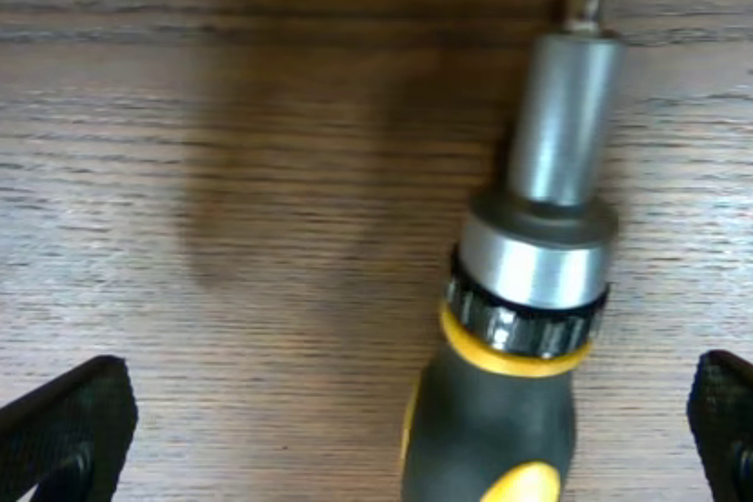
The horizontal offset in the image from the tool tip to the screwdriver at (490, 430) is 1.3 centimetres right.
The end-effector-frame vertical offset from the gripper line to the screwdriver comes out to 0.4 centimetres down.
